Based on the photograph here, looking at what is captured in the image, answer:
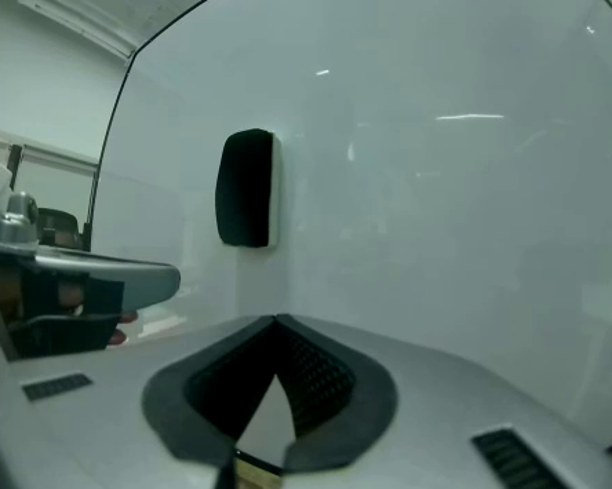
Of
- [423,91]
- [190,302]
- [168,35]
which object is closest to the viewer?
[423,91]

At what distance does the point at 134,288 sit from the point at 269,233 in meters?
0.108

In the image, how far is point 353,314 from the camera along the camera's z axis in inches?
6.82

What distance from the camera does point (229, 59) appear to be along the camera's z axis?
0.221 metres

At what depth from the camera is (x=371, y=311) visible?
16.9 centimetres

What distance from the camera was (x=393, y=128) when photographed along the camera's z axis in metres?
0.162

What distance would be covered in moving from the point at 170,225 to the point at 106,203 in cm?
26.5

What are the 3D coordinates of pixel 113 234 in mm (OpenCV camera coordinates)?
(-373, -6, 306)

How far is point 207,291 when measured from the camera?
221 millimetres

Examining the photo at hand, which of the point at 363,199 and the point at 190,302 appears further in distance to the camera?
the point at 190,302

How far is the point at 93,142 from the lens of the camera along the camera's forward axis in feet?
3.778

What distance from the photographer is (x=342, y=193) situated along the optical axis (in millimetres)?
177

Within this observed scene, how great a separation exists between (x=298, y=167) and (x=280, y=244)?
0.247ft

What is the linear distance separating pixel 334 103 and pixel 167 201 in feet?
0.820

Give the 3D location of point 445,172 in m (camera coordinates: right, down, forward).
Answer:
(0.115, -0.054, 0.150)

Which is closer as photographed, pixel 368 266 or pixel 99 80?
pixel 368 266

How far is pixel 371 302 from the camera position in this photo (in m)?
0.169

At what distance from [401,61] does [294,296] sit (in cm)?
25.3

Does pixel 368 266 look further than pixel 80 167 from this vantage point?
No

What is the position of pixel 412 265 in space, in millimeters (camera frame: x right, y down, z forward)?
(84, 17, 160)

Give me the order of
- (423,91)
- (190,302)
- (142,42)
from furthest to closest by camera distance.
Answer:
1. (142,42)
2. (190,302)
3. (423,91)

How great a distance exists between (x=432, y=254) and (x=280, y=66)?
25.7 cm

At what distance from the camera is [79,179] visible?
1.147 m
